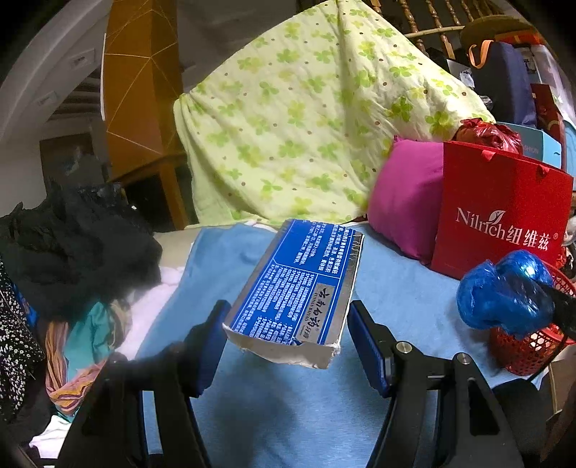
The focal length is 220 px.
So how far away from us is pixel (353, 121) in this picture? Approximately 0.889 m.
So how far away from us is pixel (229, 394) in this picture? Approximately 0.306 m.
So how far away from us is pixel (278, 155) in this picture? Approximately 1.038 m.
